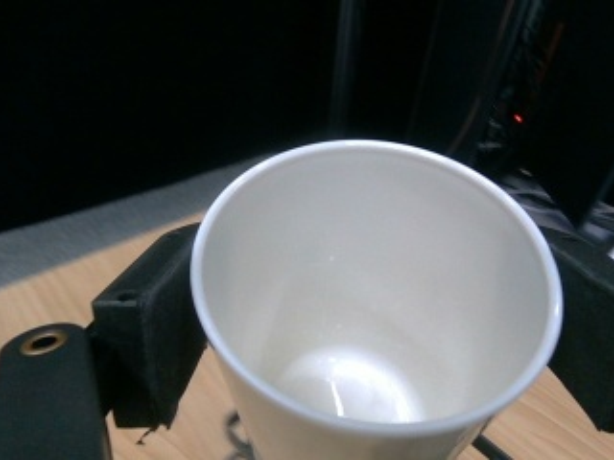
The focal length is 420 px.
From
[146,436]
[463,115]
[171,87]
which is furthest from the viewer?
[463,115]

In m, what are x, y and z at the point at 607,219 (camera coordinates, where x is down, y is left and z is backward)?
(-0.044, -1.241, -1.666)

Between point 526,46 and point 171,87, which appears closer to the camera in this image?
point 171,87

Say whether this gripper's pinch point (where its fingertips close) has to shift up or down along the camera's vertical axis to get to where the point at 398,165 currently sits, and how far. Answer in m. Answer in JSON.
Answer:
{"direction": "up", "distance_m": 0.022}

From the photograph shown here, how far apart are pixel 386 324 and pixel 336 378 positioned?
0.080 ft

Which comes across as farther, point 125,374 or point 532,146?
point 532,146

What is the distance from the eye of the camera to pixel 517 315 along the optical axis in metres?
0.083

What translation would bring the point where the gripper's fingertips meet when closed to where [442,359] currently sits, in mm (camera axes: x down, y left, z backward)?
(30, -25, -4)

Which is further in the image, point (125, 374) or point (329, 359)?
point (329, 359)

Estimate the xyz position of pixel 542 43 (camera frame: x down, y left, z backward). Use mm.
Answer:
(-719, -904, -1558)

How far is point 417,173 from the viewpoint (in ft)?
0.318

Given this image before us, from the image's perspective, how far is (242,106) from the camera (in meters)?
1.281

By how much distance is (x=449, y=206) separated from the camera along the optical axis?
0.096 m

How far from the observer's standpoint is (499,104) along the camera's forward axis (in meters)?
1.584

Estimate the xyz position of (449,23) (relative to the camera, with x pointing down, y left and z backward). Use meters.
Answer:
(-0.600, -0.416, -1.190)

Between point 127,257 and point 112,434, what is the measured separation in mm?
192

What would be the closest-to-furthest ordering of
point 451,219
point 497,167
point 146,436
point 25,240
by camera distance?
point 451,219 < point 146,436 < point 25,240 < point 497,167

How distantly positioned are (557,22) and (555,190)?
0.637 m

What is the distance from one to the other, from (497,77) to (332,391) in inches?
51.26

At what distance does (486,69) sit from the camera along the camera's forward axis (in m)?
1.192

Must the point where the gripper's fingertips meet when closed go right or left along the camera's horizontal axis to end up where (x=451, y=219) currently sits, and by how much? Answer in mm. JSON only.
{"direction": "right", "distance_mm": 21}

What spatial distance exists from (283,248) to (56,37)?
1.039m

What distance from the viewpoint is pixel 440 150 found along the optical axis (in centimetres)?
138.6

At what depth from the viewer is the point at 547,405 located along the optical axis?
33.2cm

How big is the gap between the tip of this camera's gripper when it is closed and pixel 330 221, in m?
0.011

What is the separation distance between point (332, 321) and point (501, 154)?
1.768 metres

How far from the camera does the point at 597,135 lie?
1.371 metres
